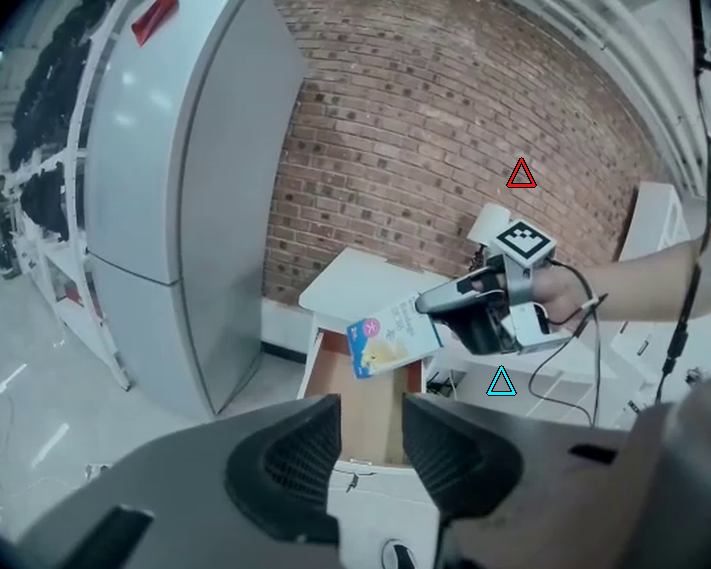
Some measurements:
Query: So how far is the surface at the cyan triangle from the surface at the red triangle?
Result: about 1094 millimetres
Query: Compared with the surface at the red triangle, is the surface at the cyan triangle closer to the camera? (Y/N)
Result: N
